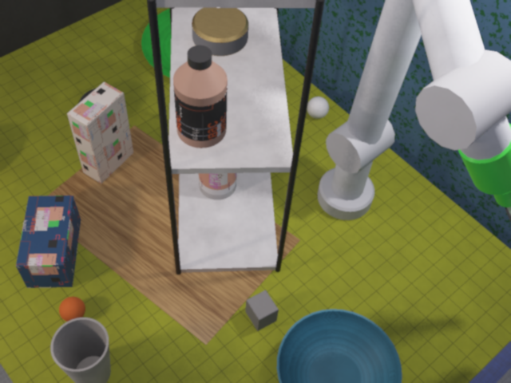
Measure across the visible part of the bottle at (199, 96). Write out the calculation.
True span ≈ 6.6 cm
Edge pixels: (174, 96), (227, 96)
Span in pixels = 227 − 174 = 53 px
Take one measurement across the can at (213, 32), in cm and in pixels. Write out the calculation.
True span ≈ 8.1 cm
Edge pixels: (192, 32), (247, 32)
Span in pixels = 247 − 192 = 55 px
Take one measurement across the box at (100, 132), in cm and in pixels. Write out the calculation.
True span ≈ 10.0 cm
Edge pixels: (74, 140), (129, 125)
Span in pixels = √((129 − 74)² + (140 − 125)²) = 57 px
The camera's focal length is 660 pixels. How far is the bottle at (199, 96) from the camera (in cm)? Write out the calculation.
Depth = focal length × true span ÷ span in pixels = 660 × 6.6 ÷ 53 = 82.2 cm
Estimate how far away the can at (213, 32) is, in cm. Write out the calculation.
Depth = focal length × true span ÷ span in pixels = 660 × 8.1 ÷ 55 = 97.2 cm
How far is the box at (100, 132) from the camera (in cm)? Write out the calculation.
Depth = focal length × true span ÷ span in pixels = 660 × 10.0 ÷ 57 = 115.8 cm
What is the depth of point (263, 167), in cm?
87.1
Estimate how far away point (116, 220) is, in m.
1.148
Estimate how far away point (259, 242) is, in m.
1.122
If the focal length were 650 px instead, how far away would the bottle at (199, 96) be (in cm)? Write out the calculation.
Depth = focal length × true span ÷ span in pixels = 650 × 6.6 ÷ 53 = 80.9 cm
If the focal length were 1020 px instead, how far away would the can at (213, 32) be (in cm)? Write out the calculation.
Depth = focal length × true span ÷ span in pixels = 1020 × 8.1 ÷ 55 = 150.2 cm
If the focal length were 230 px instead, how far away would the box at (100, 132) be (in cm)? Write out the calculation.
Depth = focal length × true span ÷ span in pixels = 230 × 10.0 ÷ 57 = 40.4 cm
